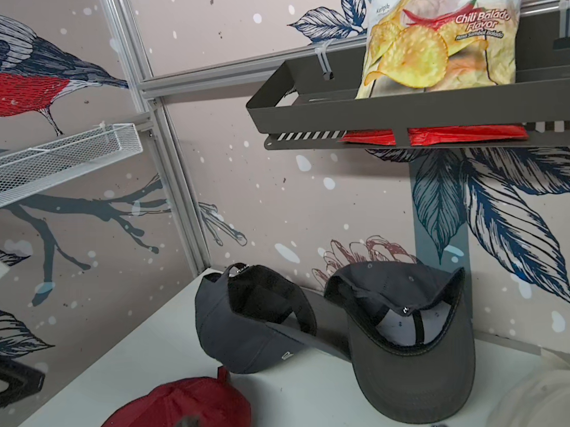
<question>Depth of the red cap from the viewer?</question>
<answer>14.9 inches.</answer>
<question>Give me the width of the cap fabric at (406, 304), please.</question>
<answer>6.4 inches.</answer>
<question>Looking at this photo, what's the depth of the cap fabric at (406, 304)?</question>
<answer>21.1 inches.</answer>
